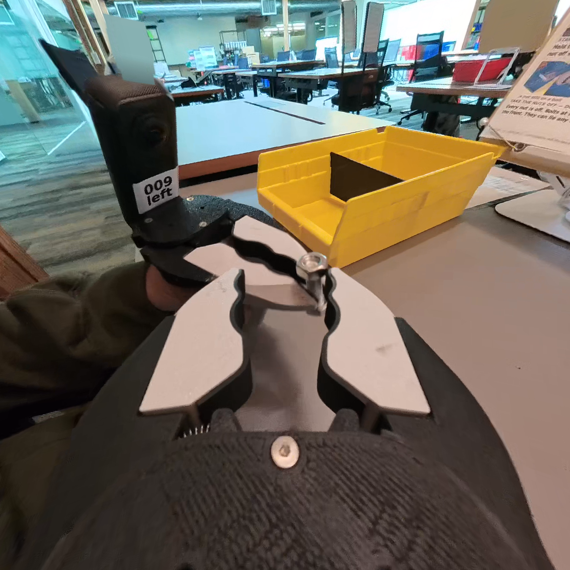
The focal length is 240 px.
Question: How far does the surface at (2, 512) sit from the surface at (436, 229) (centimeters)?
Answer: Around 51.5 cm.

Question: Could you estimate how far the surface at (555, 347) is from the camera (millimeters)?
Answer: Around 222 mm.

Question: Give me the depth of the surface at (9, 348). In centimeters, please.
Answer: Around 19.7 cm.

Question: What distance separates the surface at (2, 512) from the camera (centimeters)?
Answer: Around 13.9 cm.

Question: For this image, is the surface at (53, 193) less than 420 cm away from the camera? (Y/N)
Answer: Y.

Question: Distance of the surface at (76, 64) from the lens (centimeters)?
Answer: Around 82.2 cm.

